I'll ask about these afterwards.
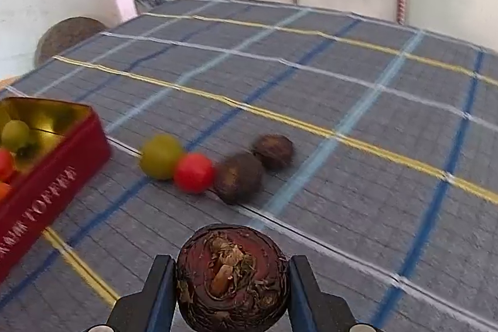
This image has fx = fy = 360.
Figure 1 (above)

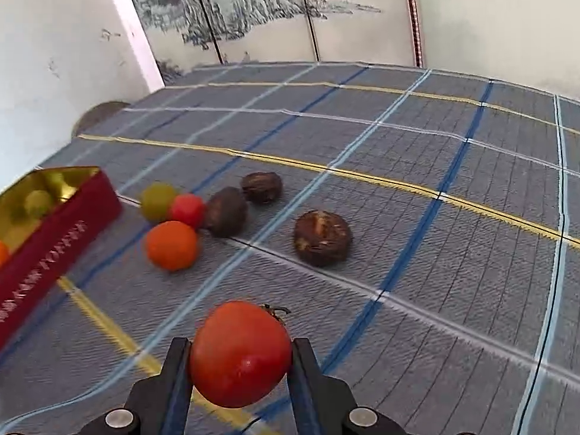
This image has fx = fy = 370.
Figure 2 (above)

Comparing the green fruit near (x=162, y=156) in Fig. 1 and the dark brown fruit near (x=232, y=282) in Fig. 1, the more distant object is the green fruit.
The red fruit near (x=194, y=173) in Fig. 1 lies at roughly 26.2 cm from the camera.
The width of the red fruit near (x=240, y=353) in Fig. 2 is 2.9 cm.
